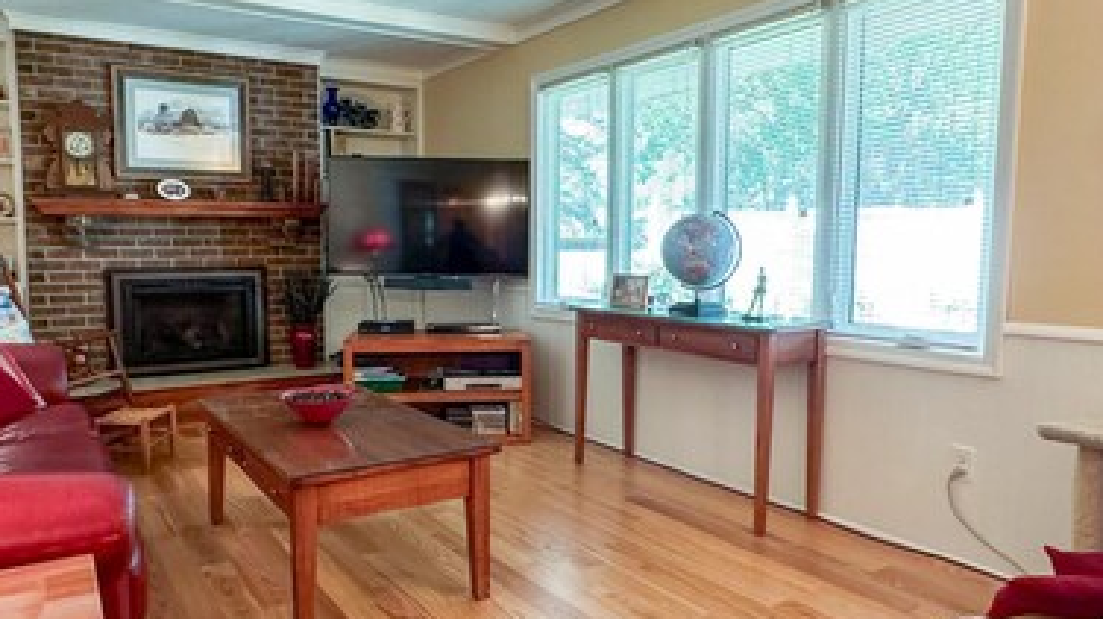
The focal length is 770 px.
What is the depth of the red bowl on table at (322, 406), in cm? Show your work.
Edges: (281, 401), (354, 393)
True size ≈ 23.2 cm
Apparent size = √((354 − 281)² + (401 − 393)²) = 73 px
Distance from the camera = focal length × true size / apparent size = 770 × 23.2 / 73 = 244.7 cm
